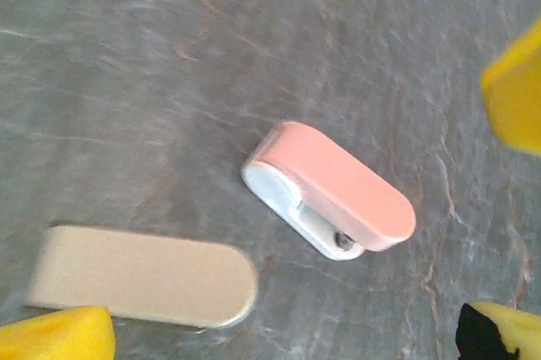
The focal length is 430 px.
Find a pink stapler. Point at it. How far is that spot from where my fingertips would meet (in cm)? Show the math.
Where the fingertips would meet: pixel (283, 325), depth ≈ 9.4 cm
Pink stapler: pixel (332, 192), depth ≈ 15.8 cm
Forward = object depth - fingertip depth = 15.8 - 9.4 = 6.4 cm
Right of the fingertips ≈ 1.9 cm
Down from the fingertips ≈ -2.6 cm
Distance = √(forward² + right² + down²) = √(6.4² + 1.9² + (-2.6)²) = 7.2 cm
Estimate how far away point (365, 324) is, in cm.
19.0
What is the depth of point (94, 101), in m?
0.162
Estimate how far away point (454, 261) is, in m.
0.226
